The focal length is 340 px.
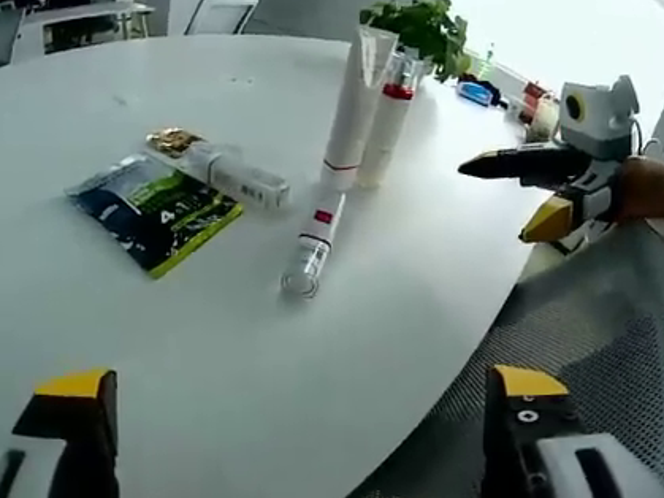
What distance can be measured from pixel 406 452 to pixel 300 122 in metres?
0.477

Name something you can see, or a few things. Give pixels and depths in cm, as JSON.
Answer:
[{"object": "flat-lying slim white tube", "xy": [236, 173], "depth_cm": 31.7}, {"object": "green sachet", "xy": [157, 197], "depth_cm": 29.5}, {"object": "white table", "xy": [22, 303], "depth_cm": 17.2}]

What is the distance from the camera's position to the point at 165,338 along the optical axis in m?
0.204

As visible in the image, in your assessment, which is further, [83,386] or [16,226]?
[16,226]

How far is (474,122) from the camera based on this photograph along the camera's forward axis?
2.806 ft

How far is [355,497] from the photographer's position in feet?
0.546

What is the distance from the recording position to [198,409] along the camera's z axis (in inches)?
7.00

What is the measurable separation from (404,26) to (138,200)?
0.951m

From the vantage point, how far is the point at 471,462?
189 millimetres

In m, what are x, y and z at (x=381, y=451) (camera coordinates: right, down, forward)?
(0.035, 0.132, 0.189)

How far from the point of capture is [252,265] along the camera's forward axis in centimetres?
27.5

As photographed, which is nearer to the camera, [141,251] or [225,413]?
[225,413]

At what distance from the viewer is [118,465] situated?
0.133 metres

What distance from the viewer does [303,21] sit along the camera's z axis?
2.719 m

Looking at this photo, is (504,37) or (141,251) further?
(504,37)

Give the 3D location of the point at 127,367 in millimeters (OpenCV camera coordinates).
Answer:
(-131, 81, 180)

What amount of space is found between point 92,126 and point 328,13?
2962 mm

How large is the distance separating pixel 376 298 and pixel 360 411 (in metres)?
0.104
